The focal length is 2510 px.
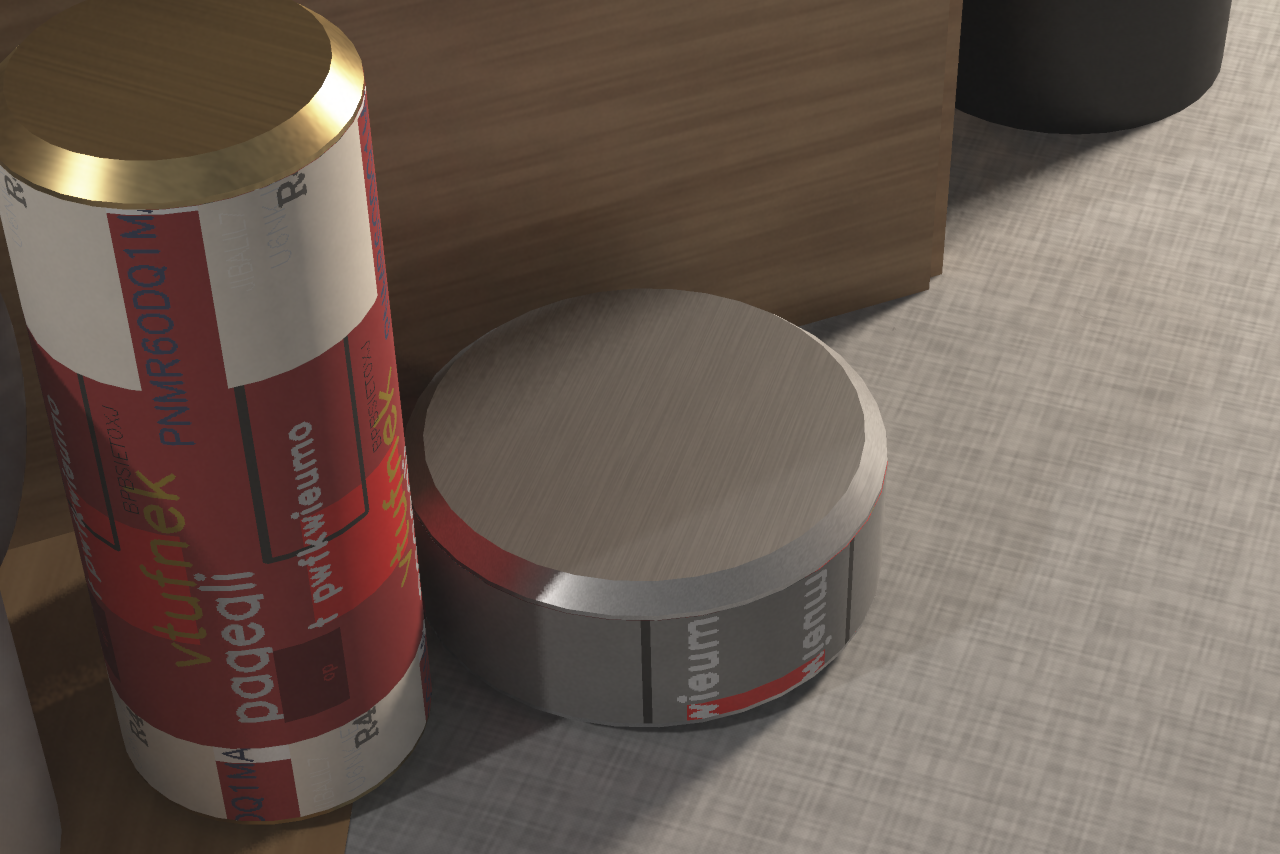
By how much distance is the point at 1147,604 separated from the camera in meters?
0.451

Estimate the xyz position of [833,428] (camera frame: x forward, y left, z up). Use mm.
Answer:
(435, -34, 0)

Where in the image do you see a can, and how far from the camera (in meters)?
(647,506), 0.421 meters

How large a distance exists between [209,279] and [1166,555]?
0.663 feet

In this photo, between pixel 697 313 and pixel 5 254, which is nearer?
pixel 5 254

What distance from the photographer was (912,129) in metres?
0.491

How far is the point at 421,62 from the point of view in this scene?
43.6 centimetres

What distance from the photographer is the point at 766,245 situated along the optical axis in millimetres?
494

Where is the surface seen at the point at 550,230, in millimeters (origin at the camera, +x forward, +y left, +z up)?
(470, 17, 37)

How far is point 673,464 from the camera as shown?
0.429 meters

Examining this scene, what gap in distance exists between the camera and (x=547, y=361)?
1.477 feet

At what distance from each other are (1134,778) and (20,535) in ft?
0.679

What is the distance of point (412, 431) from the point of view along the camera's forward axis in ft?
1.445

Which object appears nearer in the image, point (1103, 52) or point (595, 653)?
point (595, 653)

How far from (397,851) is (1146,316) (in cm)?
19.8

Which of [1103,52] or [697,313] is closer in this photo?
[697,313]

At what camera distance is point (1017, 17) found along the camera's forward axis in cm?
54.5

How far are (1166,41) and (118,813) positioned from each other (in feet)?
0.930
